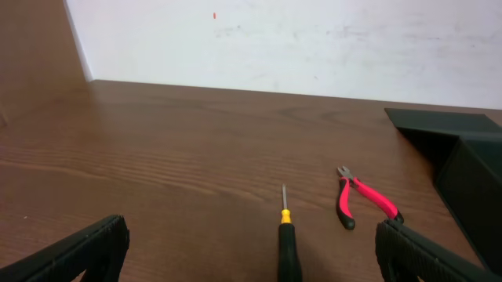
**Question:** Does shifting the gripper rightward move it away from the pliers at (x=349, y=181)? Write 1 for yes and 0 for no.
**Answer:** 0

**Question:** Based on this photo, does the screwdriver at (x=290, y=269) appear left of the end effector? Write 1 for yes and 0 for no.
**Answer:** 0

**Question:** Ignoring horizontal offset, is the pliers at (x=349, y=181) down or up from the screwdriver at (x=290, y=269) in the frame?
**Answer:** up

